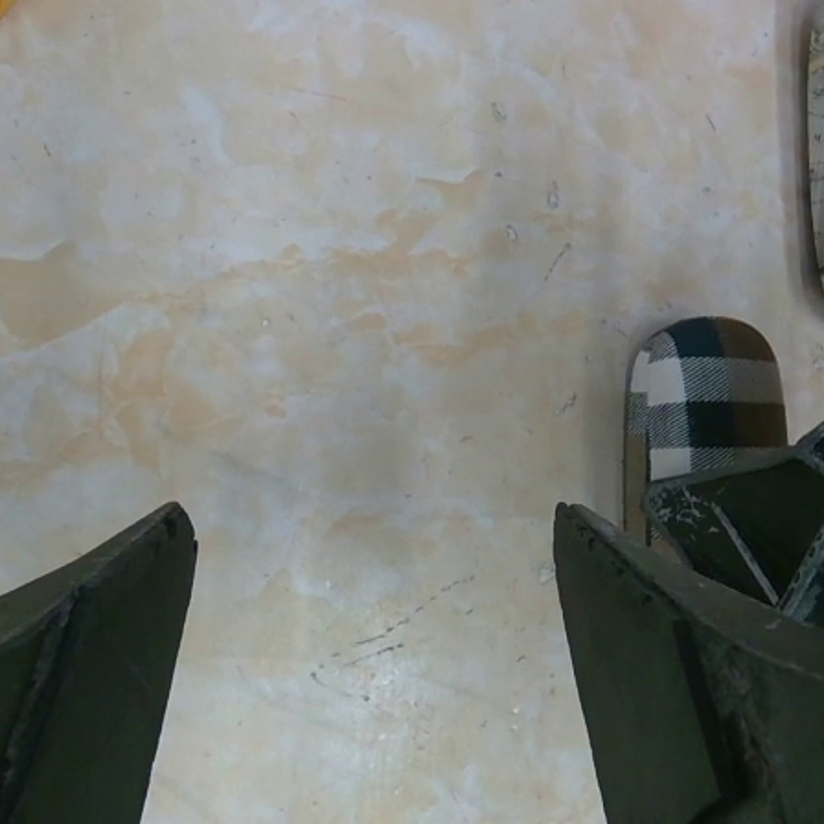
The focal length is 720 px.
how far do the fingers have to go forward to get to the plaid case at <705, 403>
Use mm. No need to be exact.
Answer:
Estimated 94mm.
Which way should the end effector shift to line up with the plaid case at <705, 403>, left or right?
Answer:
Right!
